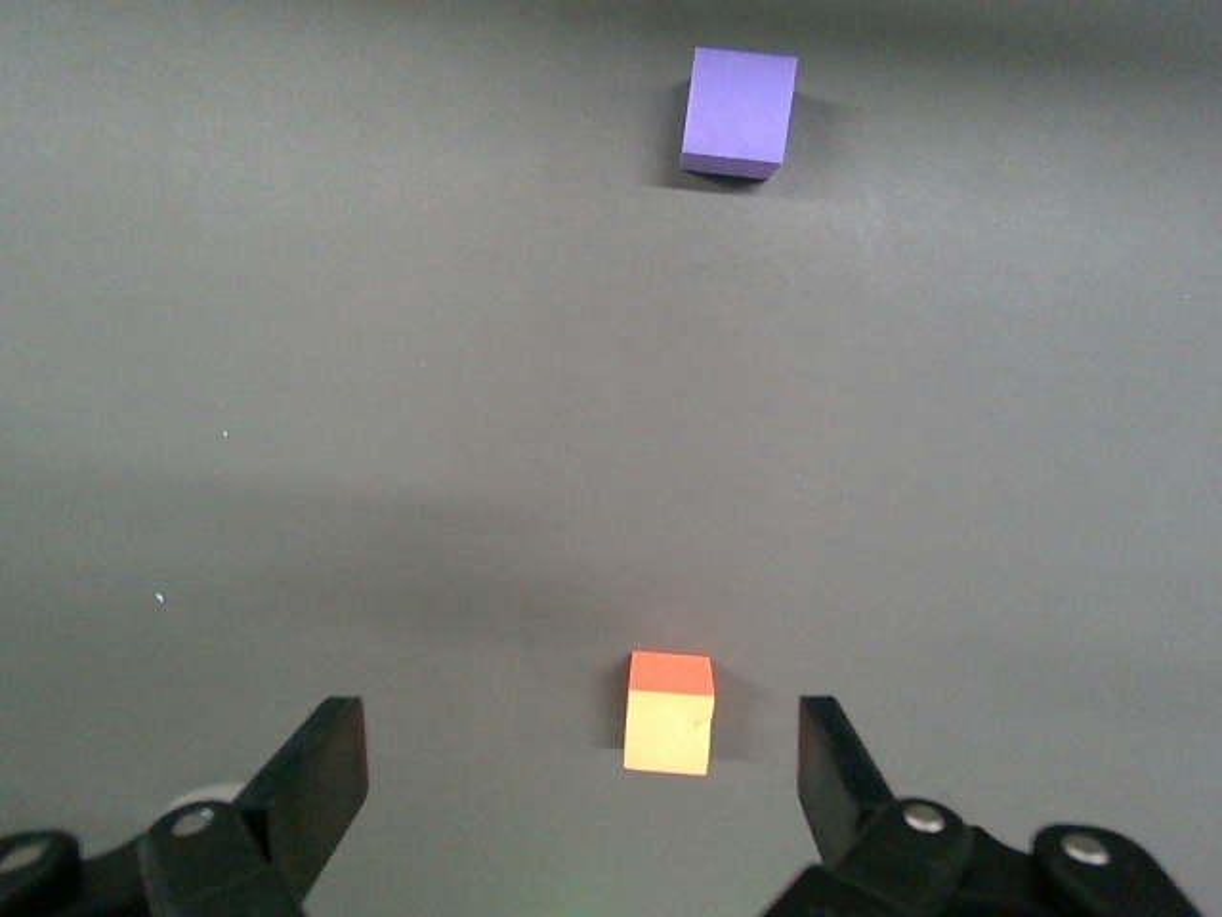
the orange block located at column 669, row 730 real width - 5.7cm
the orange block located at column 669, row 730 longest visible dimension - 8.4cm
the purple block located at column 739, row 100 width - 6.0cm
